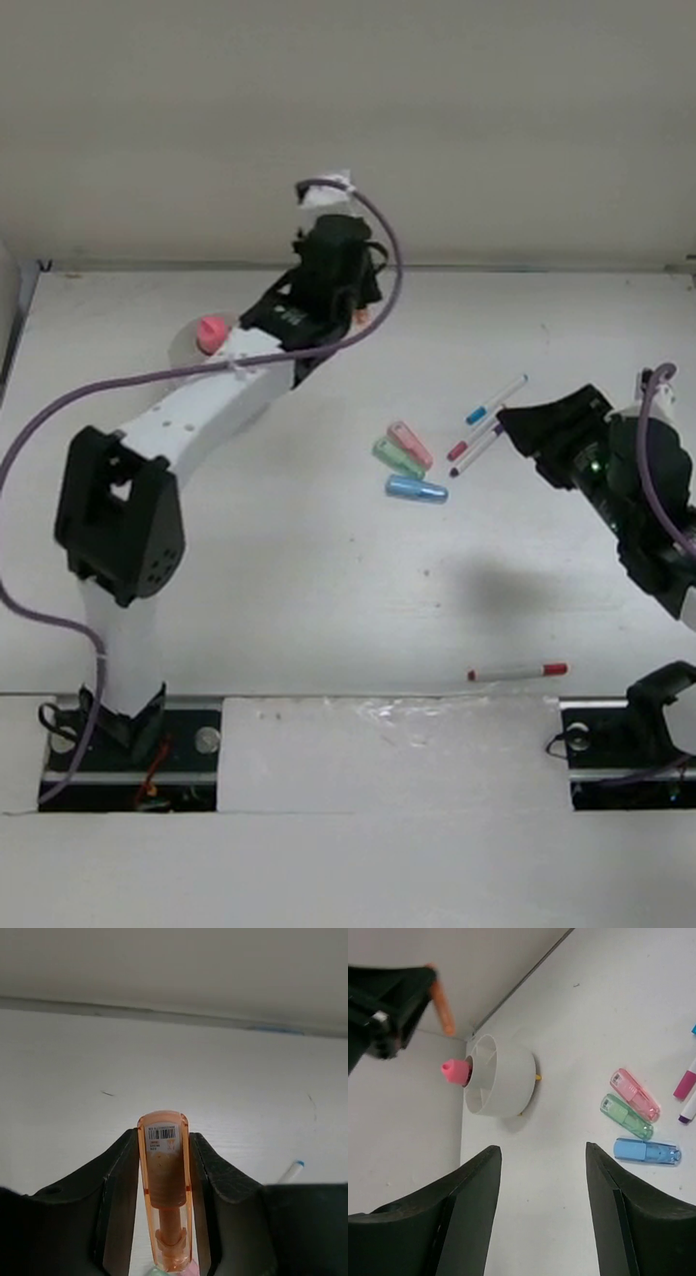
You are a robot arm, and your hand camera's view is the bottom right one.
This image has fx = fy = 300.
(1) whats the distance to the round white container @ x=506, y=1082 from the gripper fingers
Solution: Around 0.365 metres to the round white container @ x=506, y=1082.
